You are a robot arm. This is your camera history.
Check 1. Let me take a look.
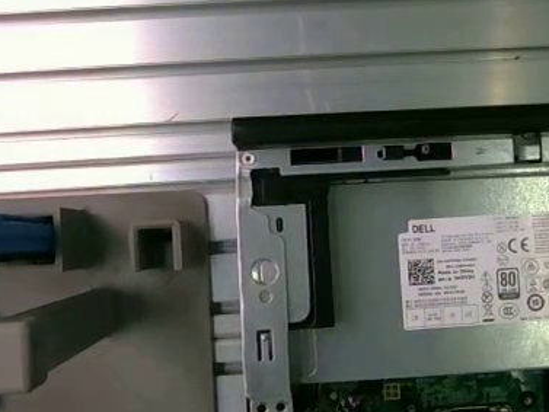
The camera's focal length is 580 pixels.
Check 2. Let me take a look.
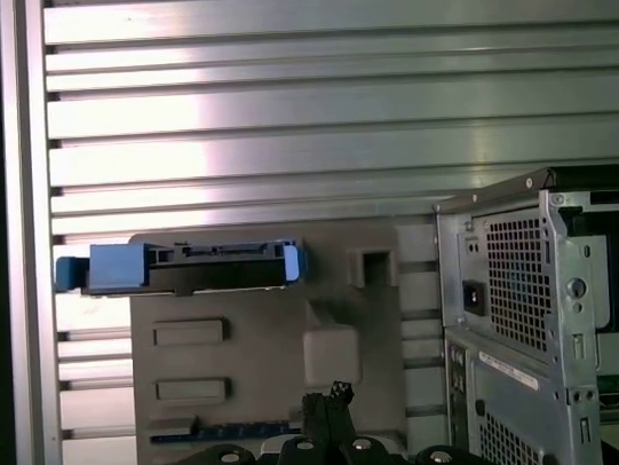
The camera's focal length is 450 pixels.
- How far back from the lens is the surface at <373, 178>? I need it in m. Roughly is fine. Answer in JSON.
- {"result_m": 0.38}
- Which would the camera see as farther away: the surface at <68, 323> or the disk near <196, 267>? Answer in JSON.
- {"result": "surface at <68, 323>"}
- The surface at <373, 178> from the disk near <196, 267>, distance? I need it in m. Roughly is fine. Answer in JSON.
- {"result_m": 0.20}
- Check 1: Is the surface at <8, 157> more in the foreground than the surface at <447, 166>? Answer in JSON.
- {"result": false}
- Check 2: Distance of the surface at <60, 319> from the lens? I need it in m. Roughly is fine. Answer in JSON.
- {"result_m": 0.36}
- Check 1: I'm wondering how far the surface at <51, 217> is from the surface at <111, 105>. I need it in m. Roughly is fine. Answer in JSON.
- {"result_m": 0.09}
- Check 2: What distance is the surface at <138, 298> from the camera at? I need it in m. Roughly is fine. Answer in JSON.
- {"result_m": 0.36}
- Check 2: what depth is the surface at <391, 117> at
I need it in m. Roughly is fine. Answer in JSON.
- {"result_m": 0.38}
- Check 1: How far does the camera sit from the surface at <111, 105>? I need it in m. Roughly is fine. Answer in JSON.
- {"result_m": 0.39}
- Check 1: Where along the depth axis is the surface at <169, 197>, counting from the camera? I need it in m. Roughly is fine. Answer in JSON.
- {"result_m": 0.38}
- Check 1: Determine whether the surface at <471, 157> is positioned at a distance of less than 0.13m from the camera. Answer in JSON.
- {"result": false}
